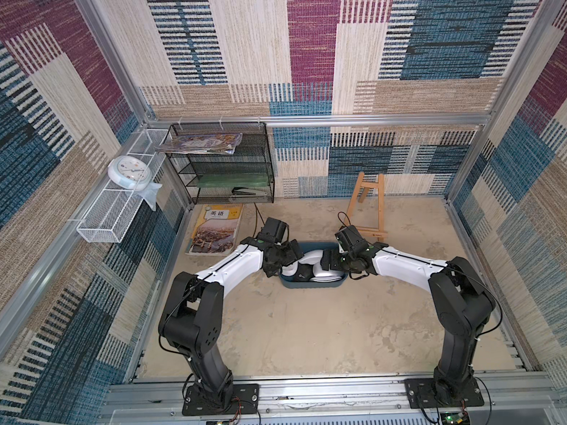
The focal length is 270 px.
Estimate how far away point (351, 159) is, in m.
1.113
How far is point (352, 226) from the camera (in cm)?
76.2
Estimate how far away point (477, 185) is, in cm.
107.4
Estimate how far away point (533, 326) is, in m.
0.825
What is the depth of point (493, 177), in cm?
98.0
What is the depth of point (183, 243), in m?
1.090
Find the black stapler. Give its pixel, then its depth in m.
(237, 190), 1.120 m
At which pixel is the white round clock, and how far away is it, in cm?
(132, 173), 76.4 cm
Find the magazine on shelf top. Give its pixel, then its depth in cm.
(194, 144), 88.4 cm
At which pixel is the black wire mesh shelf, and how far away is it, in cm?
(237, 176), 113.2 cm
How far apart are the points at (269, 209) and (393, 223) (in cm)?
52.8
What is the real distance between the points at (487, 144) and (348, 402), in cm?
98.9
